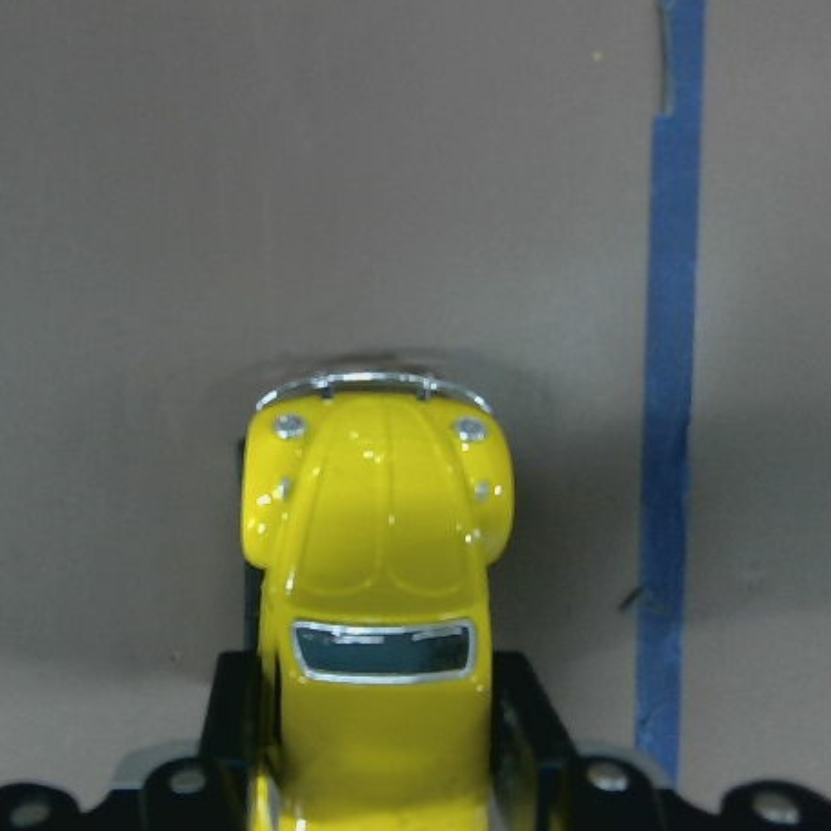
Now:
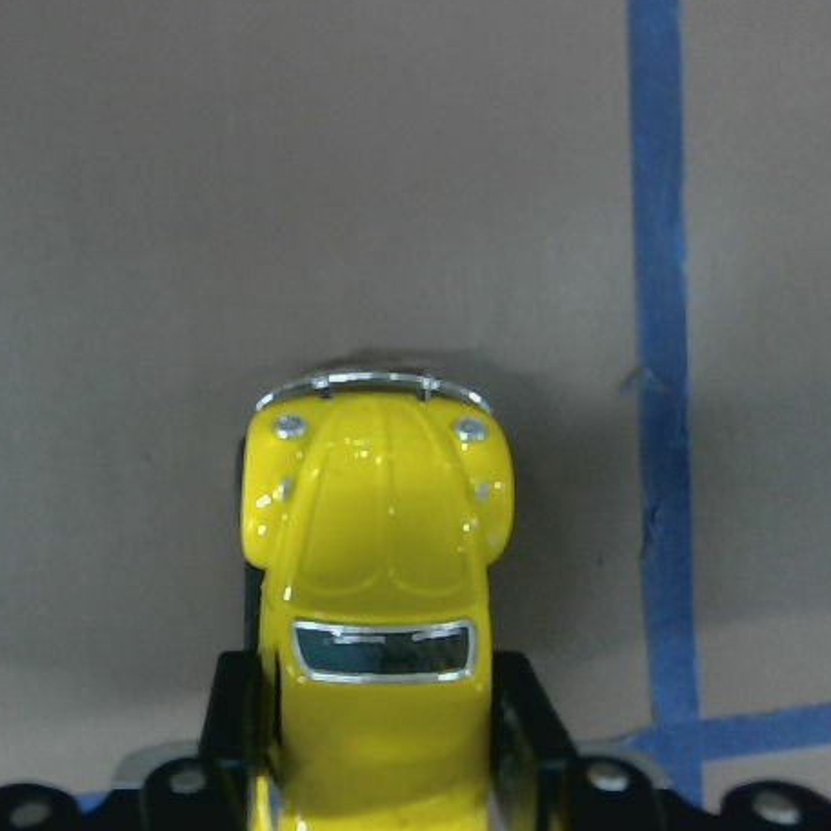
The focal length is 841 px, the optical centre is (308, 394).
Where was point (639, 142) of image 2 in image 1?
[655, 386]
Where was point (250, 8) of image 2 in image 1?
[297, 248]
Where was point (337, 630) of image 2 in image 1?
moved
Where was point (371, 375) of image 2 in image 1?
moved
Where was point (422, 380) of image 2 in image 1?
moved
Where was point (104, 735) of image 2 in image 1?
out of view
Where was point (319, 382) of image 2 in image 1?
moved
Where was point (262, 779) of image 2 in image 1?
moved
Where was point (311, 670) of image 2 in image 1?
moved
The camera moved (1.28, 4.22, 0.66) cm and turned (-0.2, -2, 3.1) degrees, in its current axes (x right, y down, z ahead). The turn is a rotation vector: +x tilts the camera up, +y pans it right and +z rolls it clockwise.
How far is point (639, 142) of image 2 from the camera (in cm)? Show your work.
Match in image 1: (655, 386)
Lens distortion: small
Corrected for the turn = (655, 386) rotated by (0.2, 2, -3.1) degrees = (689, 363)
Disparity in y = 363 - 142 = 221 px
Pixels from centre = 363 - 394 = -31 px
Depth = (focal length * move down - pixels from centre * move ahead) / disparity = (841 * 4.22 - (-31) * 0.66) / 221 = (3549.02 - (-20.46)) / 221 = 3569.48 / 221 = 16.2 cm
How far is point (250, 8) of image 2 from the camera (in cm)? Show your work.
Match in image 1: (297, 248)
Lens distortion: small
Corrected for the turn = (297, 248) rotated by (0.2, 2, -3.1) degrees = (318, 245)
Disparity in y = 245 - 8 = 237 px
Pixels from centre = 245 - 394 = -149 px
Depth = (focal length * move down - pixels from centre * move ahead) / disparity = (841 * 4.22 - (-149) * 0.66) / 237 = (3549.02 - (-98.34)) / 237 = 3647.36 / 237 = 15.4 cm
